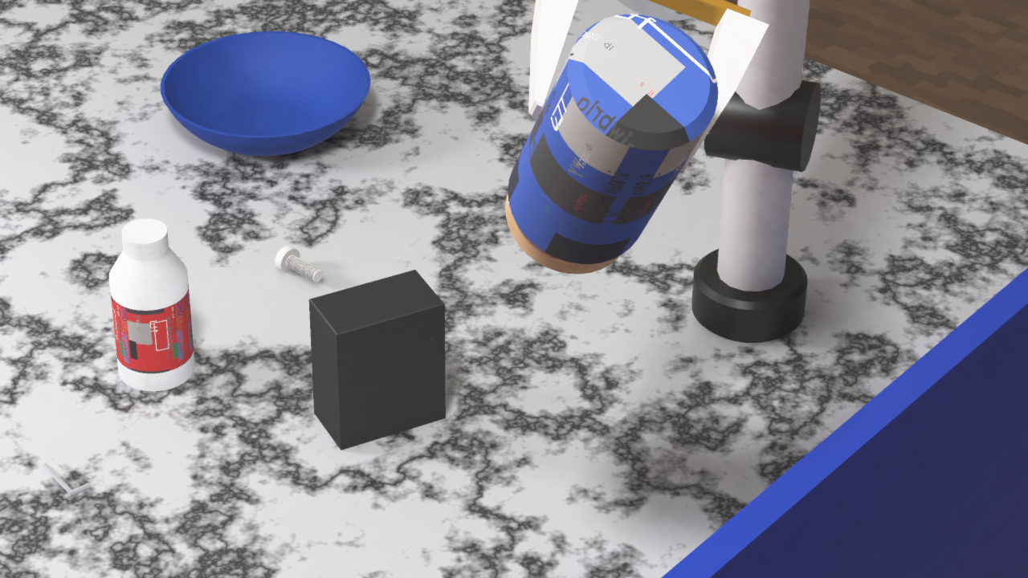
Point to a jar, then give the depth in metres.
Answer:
[609,142], 1.182 metres

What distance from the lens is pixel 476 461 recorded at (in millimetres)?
1650

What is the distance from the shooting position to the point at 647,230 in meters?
1.87

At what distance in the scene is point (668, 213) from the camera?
1.89 meters

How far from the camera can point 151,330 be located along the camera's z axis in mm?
1678

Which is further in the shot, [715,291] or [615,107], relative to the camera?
[715,291]

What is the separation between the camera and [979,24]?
340.4cm

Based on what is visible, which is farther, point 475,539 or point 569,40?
point 569,40

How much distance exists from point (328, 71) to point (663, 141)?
866 millimetres

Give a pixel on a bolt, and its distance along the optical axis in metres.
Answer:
(294, 262), 1.813 metres

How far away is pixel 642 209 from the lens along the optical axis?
4.081 ft

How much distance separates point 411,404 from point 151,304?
0.18 metres

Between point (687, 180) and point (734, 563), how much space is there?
602 millimetres

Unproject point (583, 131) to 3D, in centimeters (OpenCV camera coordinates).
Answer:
(3.3, -7.4, 118.8)

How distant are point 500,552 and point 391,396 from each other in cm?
14.1

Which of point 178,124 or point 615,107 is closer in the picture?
point 615,107

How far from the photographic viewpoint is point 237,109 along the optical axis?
6.568 feet

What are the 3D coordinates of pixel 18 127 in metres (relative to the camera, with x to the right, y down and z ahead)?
(-0.390, -0.127, 1.985)

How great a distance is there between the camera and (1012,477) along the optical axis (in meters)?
1.67
